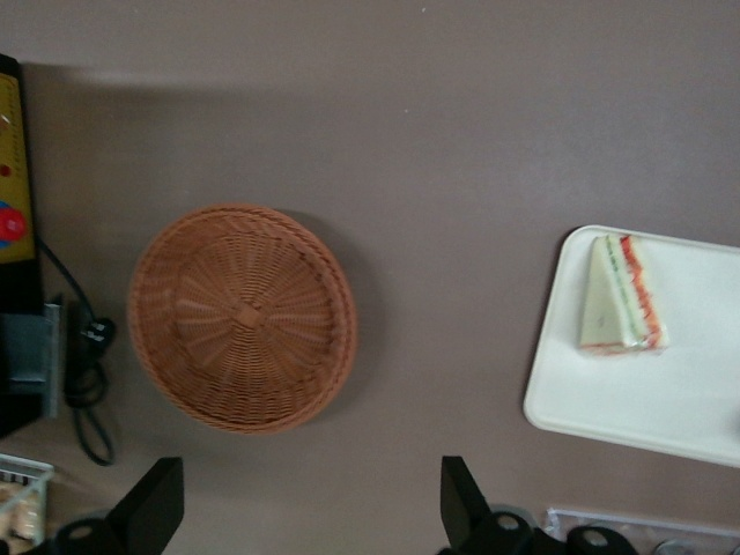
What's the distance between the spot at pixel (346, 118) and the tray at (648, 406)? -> approx 51.9 cm
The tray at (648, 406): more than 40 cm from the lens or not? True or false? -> true
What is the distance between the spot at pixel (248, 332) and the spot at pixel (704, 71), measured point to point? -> Best guess: 61.6 cm.
